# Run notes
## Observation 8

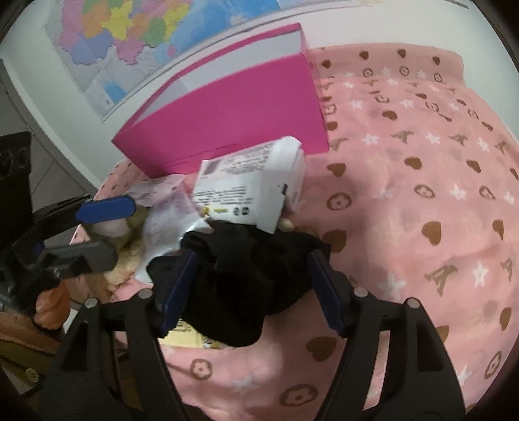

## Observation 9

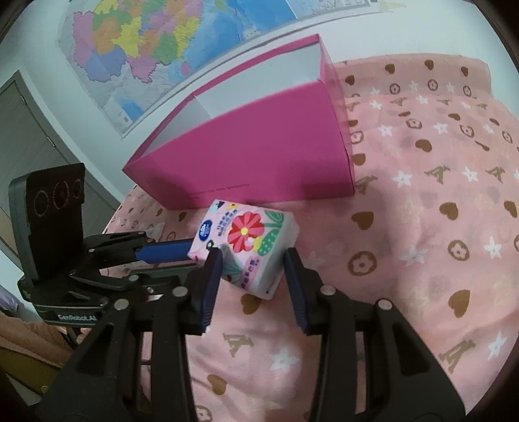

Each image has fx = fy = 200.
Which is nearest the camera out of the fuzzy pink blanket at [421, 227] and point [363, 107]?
fuzzy pink blanket at [421, 227]
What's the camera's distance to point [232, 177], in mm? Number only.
190
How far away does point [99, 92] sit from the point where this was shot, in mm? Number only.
508
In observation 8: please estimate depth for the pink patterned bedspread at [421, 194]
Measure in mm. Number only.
117
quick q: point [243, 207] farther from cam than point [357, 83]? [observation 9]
no
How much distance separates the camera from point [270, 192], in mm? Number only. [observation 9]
193
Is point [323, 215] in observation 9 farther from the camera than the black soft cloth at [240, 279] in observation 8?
yes
